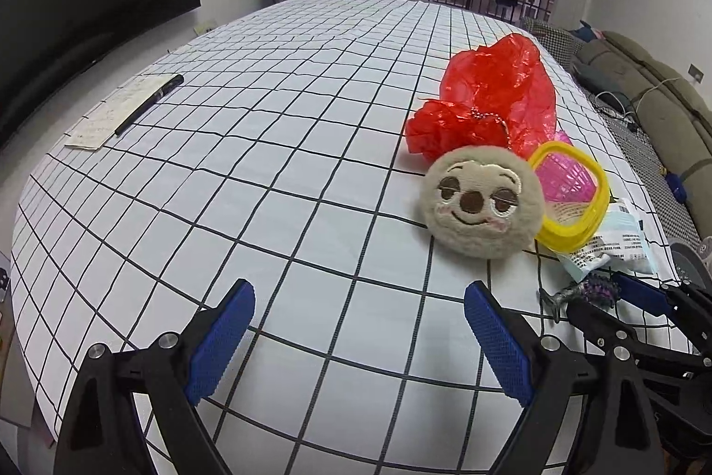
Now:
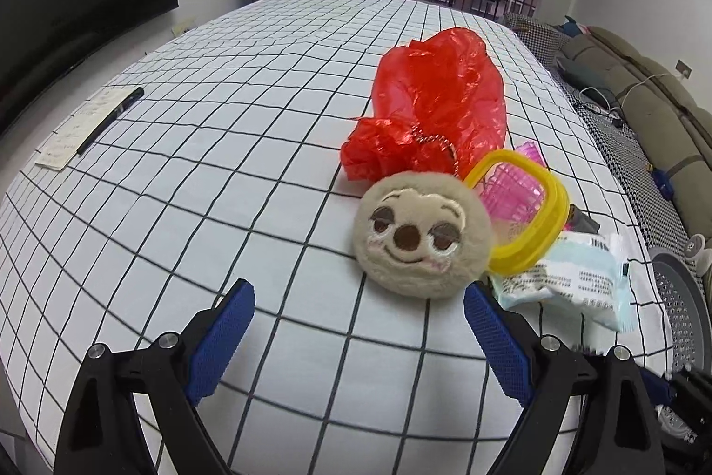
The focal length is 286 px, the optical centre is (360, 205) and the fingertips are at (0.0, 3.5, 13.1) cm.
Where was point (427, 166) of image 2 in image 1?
[485, 139]
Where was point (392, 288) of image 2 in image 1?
[460, 250]
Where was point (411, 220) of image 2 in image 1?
[475, 187]
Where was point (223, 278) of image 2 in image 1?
[294, 244]
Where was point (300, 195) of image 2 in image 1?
[364, 171]
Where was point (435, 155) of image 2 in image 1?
[490, 129]
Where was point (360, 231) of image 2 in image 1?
[428, 201]
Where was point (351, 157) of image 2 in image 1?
[414, 127]
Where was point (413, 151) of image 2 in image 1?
[471, 126]
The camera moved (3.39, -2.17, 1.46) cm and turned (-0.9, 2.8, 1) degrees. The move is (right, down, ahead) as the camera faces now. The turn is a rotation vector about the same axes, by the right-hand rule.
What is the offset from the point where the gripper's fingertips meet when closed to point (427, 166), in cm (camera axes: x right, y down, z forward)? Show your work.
In image 1: (485, 139)
Lens distortion: too large to triangulate
Depth by eye ≈ 14.5 cm
Right of the camera = (x - centre x) · depth / focal length = (427 - 360) · 14.5 / 286 = 3.4 cm
Down from the camera = (y - centre y) · depth / focal length = (166 - 205) · 14.5 / 286 = -2.0 cm
Offset = (right, down, depth) - fingertips = (3.4, -2.0, 14.5) - (0.0, 3.5, 13.1) = (3.4, -5.5, 1.4) cm
Would the fingertips close on that exact spot? no
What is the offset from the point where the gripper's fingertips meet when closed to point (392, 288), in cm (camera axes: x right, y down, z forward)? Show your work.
In image 1: (460, 250)
Lens distortion: too large to triangulate
Depth by eye ≈ 14.1 cm
Right of the camera ≈ 1.7 cm
Down from the camera ≈ 4.3 cm
Offset = (right, down, depth) - fingertips = (1.7, 4.3, 14.1) - (0.0, 3.5, 13.1) = (1.7, 0.8, 1.0) cm
Would the fingertips close on that exact spot? maybe
